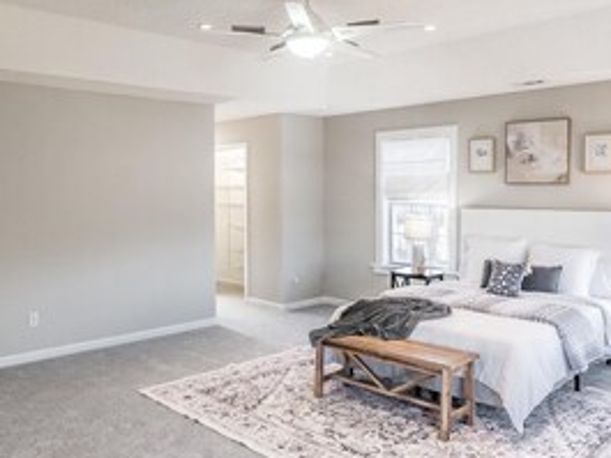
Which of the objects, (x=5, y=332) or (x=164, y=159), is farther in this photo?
(x=164, y=159)

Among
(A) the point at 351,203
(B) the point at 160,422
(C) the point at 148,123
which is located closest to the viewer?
(B) the point at 160,422

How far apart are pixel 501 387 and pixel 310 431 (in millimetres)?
1160

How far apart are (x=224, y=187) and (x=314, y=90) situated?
2952 mm

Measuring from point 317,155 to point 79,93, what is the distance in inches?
124

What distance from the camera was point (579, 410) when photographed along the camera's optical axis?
414 cm

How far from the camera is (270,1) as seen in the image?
4.14 m

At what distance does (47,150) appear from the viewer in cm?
532

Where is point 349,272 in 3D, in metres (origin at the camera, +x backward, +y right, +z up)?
(-7.63, 0.52, -0.51)

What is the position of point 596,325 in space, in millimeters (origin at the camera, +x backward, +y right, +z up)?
(-4605, 2098, -685)

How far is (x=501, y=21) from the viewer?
4875 millimetres

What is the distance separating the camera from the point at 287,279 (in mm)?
7454

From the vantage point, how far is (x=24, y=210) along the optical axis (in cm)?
522

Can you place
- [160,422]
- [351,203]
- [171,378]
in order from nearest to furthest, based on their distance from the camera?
[160,422] → [171,378] → [351,203]

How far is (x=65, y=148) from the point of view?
17.8ft

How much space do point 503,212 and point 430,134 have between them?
3.99 feet

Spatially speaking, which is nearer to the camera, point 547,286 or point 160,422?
point 160,422

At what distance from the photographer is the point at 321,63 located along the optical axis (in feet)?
21.8

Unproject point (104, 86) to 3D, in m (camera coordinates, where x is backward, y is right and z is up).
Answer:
(-5.29, -1.74, 1.25)

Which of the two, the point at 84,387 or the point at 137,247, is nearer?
the point at 84,387

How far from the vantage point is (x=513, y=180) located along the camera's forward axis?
6.01 m

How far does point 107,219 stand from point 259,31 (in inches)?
112

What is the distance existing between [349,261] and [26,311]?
12.2 feet
